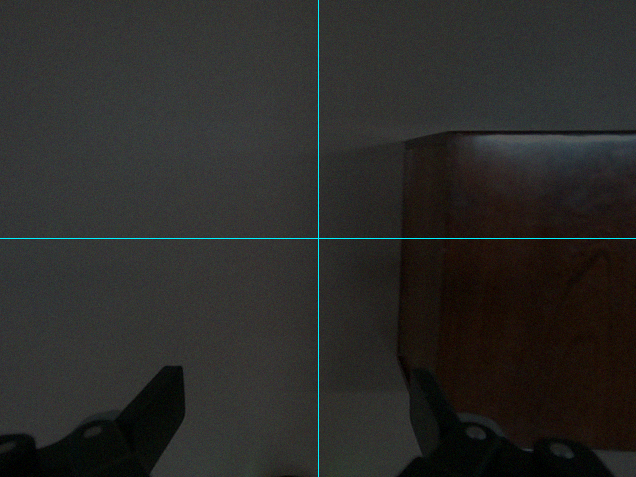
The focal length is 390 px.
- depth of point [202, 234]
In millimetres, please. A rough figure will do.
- 595 millimeters
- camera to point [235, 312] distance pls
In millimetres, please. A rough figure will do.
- 621 millimeters
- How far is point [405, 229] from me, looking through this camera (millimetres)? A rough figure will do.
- 558 millimeters
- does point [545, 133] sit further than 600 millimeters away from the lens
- nope
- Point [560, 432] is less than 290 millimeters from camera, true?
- nope
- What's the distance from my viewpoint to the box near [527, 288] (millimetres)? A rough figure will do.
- 385 millimeters
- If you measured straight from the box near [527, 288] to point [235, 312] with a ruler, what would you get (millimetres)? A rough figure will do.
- 424 millimeters
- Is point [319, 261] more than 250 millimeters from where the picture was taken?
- yep
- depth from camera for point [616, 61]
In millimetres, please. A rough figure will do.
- 539 millimeters
